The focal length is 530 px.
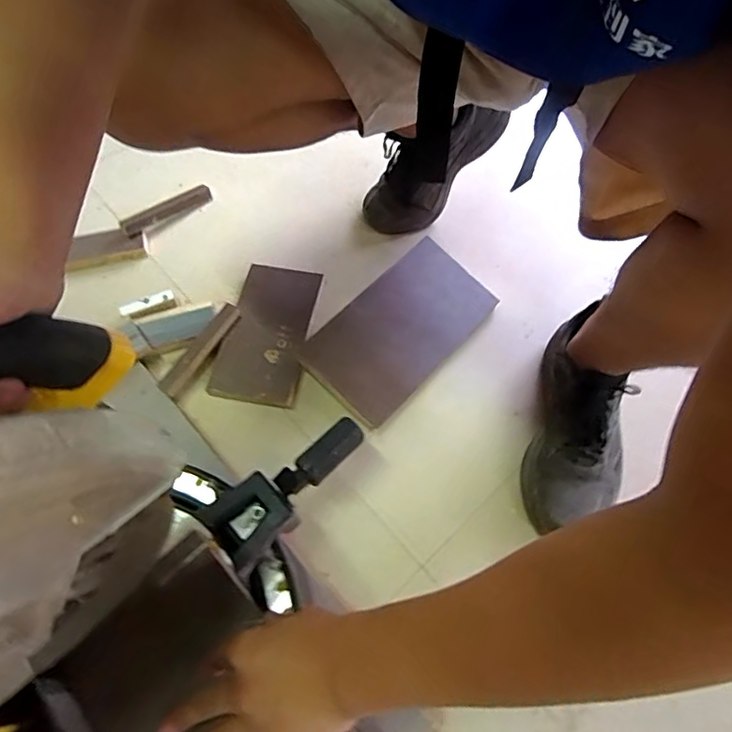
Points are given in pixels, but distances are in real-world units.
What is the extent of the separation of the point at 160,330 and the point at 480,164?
1.738ft

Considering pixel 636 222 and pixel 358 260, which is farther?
pixel 358 260

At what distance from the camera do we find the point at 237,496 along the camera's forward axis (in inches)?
21.23

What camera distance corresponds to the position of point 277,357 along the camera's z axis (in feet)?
2.304

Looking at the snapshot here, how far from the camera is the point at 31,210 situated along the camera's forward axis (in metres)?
0.286

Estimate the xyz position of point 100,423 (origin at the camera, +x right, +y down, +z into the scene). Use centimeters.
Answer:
(-14.3, 3.1, 30.0)

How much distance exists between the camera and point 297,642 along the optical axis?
381mm

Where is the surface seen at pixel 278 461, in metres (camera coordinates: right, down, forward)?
(-0.103, 0.112, 0.647)

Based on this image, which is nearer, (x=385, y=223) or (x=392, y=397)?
(x=392, y=397)

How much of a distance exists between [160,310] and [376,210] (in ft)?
1.112

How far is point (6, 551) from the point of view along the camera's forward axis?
0.261 m

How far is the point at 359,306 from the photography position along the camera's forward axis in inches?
27.97

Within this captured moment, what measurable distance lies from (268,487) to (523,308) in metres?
0.435

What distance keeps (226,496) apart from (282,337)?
0.243 m

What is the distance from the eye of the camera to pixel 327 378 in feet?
2.163

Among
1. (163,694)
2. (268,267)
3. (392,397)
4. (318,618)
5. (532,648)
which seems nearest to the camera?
(532,648)

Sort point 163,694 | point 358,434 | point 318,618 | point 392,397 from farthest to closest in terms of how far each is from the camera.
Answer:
point 392,397 → point 358,434 → point 163,694 → point 318,618

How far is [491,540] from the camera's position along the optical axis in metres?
0.612

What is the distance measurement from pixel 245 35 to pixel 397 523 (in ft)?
1.706

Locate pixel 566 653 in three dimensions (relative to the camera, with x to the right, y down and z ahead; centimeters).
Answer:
(9.2, 13.1, 24.7)

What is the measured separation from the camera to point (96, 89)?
1.031 ft

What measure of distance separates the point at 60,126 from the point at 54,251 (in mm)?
70
